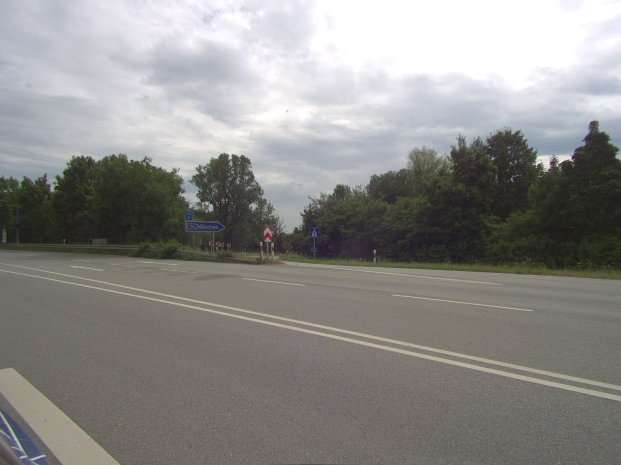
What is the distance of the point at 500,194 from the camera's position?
110ft

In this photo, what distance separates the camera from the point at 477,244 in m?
27.4

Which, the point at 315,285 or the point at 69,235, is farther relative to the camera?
the point at 69,235

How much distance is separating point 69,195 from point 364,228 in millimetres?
31533

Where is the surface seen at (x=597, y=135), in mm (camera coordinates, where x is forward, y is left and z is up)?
(22156, -16526, 5425)

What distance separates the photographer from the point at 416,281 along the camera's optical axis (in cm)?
1203

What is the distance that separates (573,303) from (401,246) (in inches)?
952

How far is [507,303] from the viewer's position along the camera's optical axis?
7.83m

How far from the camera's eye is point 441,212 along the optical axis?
2923 cm

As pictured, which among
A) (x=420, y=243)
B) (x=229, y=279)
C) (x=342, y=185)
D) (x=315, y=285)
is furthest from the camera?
(x=342, y=185)

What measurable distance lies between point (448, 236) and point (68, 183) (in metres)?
37.7

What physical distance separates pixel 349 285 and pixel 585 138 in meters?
20.2

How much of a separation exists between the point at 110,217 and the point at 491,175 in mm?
32140

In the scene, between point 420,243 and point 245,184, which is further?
point 245,184

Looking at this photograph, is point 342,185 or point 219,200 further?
point 219,200

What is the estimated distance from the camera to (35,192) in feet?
154

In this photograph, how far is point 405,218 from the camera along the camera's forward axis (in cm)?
3287

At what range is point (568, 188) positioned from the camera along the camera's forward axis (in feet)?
74.9

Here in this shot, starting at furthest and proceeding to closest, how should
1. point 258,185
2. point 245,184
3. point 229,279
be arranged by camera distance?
point 258,185, point 245,184, point 229,279

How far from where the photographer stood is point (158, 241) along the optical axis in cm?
3081

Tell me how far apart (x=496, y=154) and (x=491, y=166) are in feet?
17.4

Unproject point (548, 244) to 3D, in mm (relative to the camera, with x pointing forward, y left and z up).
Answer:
(23101, -14258, -716)

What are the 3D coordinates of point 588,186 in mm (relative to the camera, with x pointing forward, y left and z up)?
(21169, -15285, 2432)
